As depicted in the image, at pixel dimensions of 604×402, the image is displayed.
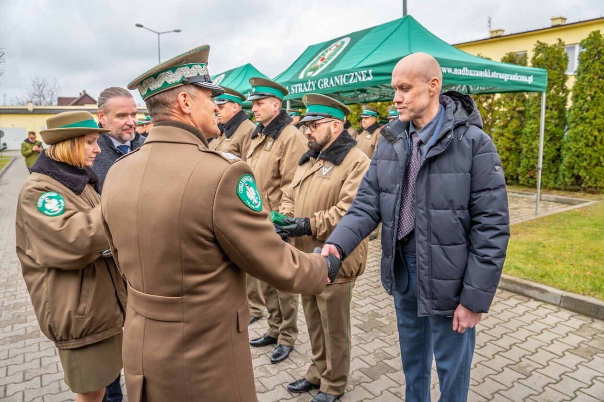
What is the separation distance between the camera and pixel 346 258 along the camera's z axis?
10.2 feet

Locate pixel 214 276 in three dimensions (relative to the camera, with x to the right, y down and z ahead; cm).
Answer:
(-33, 28, 161)

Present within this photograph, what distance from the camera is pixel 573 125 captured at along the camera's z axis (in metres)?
11.2

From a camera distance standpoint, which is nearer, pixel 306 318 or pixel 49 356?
pixel 306 318

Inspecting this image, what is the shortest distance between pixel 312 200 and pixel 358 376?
5.01 feet

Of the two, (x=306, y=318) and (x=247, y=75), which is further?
(x=247, y=75)

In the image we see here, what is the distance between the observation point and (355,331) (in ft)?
14.4

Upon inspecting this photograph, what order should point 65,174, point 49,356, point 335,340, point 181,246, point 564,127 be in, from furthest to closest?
point 564,127 > point 49,356 > point 335,340 > point 65,174 > point 181,246

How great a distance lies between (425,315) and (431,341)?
43 centimetres

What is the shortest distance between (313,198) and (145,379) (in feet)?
6.24

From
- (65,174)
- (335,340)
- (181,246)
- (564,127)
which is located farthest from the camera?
(564,127)

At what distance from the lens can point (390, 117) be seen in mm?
10055

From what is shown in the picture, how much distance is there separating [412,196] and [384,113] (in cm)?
1200

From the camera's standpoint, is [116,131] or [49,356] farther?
[49,356]

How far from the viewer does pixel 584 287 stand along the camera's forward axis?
477 centimetres

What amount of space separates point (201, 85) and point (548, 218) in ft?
27.7

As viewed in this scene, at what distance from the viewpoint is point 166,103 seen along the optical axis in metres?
1.71

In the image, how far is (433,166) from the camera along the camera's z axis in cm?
227

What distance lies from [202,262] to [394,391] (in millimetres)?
2420

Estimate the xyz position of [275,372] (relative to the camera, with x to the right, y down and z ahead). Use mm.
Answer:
(-226, 1484, 3699)

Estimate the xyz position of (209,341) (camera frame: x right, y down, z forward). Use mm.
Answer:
(-357, 546, 1655)

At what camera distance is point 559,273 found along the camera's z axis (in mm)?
5254

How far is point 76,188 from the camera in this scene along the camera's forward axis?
2.45 m
